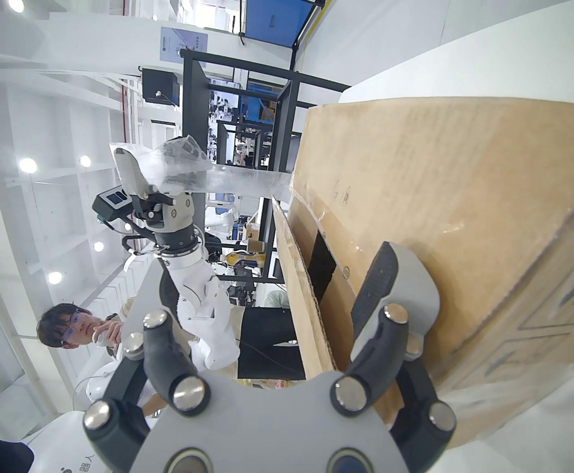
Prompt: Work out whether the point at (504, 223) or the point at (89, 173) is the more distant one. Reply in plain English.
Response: The point at (89, 173) is the farther one.

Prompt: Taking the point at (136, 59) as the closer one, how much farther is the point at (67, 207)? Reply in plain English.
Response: 114 centimeters, approximately.

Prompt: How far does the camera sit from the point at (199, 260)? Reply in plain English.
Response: I'd estimate 35 centimeters.

